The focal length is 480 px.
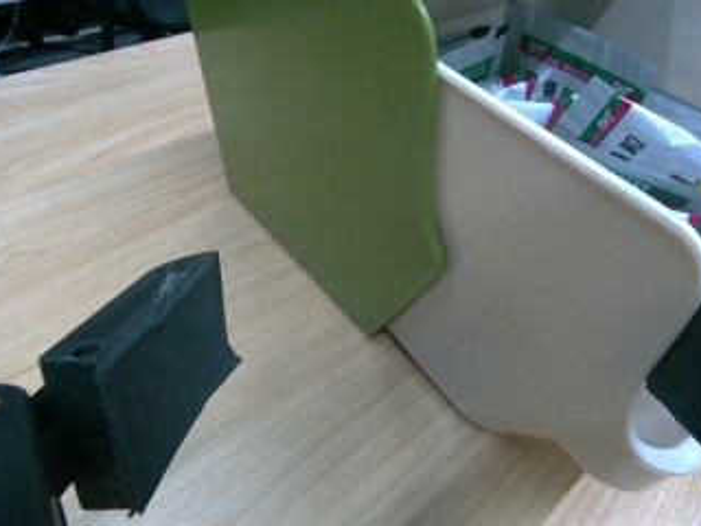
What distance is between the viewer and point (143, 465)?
7.1 centimetres

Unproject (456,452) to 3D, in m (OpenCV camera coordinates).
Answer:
(0.036, 0.064, 0.159)

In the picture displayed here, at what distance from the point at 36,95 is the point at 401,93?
31.0 cm

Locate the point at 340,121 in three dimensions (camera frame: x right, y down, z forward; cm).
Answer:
(-0.2, -4.0, 13.4)

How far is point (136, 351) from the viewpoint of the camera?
6.8cm

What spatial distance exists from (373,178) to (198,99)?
9.04 inches

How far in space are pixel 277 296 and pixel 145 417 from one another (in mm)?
134

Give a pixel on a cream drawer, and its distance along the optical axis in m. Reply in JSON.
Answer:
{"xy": [546, 296], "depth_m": 0.092}

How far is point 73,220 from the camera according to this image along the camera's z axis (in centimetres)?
23.9

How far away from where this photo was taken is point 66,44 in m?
1.725

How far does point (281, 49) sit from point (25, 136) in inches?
8.74

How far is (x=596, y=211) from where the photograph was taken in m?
0.073

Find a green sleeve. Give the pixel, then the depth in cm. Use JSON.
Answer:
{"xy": [327, 141], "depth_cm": 14.4}

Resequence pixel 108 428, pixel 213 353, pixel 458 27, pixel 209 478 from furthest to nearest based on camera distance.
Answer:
pixel 458 27, pixel 209 478, pixel 213 353, pixel 108 428

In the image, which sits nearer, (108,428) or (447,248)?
(108,428)

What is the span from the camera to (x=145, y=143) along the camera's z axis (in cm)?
28.4

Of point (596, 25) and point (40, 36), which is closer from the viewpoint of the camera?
point (596, 25)

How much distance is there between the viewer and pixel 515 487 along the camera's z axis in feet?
0.492

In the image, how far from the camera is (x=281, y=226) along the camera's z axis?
212mm
